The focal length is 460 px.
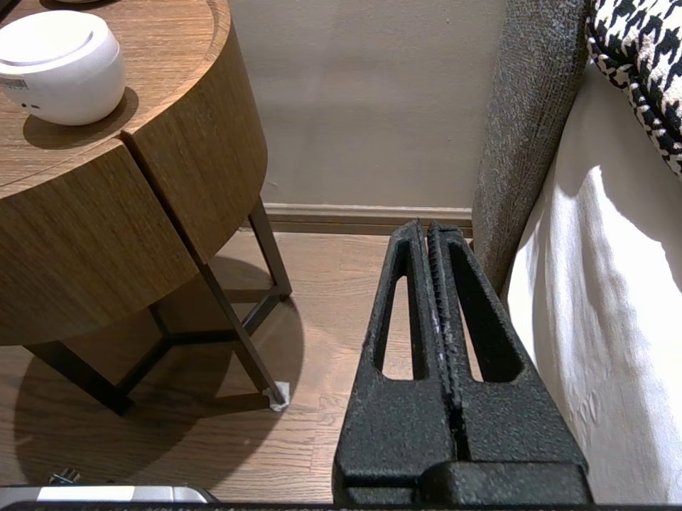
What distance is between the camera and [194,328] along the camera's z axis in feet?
3.143

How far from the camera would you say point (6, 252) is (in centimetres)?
34.2

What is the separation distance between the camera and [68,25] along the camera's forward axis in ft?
1.140

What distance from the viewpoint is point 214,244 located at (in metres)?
0.460

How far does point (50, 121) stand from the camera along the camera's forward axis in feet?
1.178

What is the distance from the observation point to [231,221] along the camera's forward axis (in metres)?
0.473

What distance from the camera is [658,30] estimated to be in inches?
9.90

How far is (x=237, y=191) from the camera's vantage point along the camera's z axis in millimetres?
468

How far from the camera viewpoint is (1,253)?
1.117 feet
